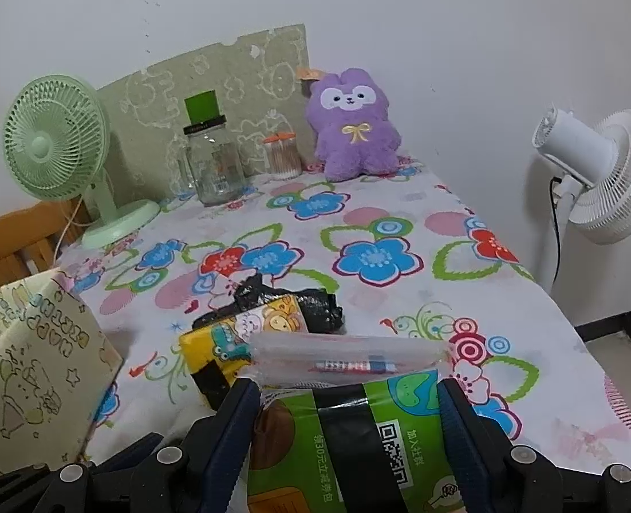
Q1. What is the depth value of the spot at 322,236 in centimeters?
A1. Approximately 38.0 centimetres

Q2. Of the spot at 357,430 and the spot at 261,210, is the latter farther from the camera?
A2. Yes

Q3. Looking at this photo, what's the depth of the spot at 559,225 in centimeters?
A3. Approximately 56.4 centimetres

